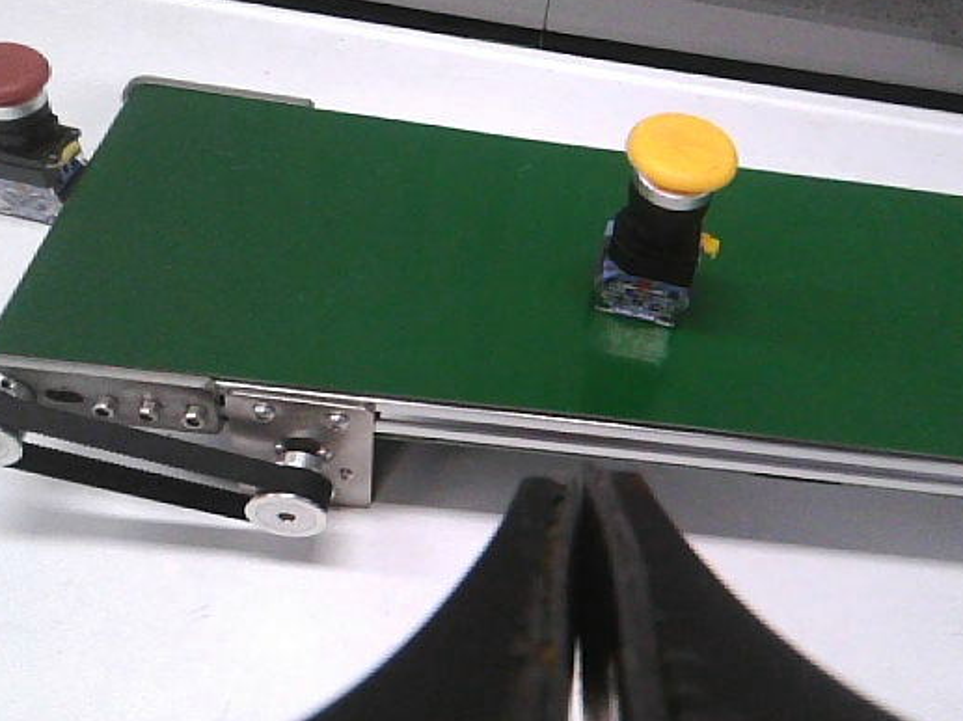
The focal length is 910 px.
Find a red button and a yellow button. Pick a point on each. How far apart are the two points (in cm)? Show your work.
Red button: at (12, 71), depth ≈ 37.9 cm
Yellow button: at (678, 151), depth ≈ 30.3 cm
Difference in the image plane ≈ 27.0 cm
Depth difference = 37.9 - 30.3 = 7.6 cm
Distance = √(difference in the image plane² + depth difference²) = √(27.0² + 7.6²) = 28.0 cm
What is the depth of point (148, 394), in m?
0.301
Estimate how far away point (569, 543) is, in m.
0.099
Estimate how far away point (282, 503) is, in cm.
30.9
